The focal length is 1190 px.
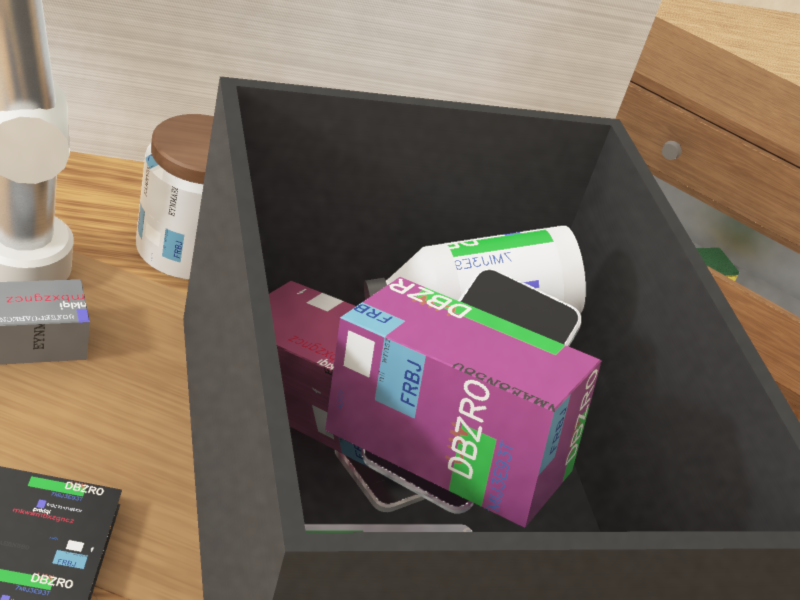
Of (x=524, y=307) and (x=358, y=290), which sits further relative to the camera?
(x=358, y=290)

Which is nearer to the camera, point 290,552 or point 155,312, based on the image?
point 290,552

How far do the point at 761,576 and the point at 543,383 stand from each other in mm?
144

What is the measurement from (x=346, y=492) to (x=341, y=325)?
8.65 inches

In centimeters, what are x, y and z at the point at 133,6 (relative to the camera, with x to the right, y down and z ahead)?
(-25.6, -28.2, 114.0)

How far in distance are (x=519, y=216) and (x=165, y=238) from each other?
28.2 centimetres

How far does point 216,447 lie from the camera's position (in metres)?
0.724

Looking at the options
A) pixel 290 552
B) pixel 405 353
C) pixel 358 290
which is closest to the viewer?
pixel 290 552

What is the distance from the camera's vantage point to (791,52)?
11.522ft

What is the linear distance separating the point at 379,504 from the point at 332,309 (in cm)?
14.0

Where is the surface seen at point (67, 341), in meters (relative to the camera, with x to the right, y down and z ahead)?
(-0.242, 0.030, 0.862)

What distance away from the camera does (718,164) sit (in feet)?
5.548

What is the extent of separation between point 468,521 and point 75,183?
47.1cm

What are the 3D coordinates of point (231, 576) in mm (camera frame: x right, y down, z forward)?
(-91, 150, 643)

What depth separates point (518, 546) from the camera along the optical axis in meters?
0.542

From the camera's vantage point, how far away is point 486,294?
765 mm

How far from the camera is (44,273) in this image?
2.980 feet

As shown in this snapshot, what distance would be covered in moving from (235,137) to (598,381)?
0.325 meters

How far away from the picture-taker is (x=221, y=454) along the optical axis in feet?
2.306

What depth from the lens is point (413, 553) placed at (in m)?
0.527

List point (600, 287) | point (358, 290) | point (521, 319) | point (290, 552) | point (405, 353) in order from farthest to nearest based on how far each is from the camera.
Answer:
point (358, 290) > point (600, 287) > point (521, 319) > point (405, 353) > point (290, 552)

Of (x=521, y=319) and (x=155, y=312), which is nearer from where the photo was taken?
(x=521, y=319)

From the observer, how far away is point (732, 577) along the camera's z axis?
58.9 centimetres
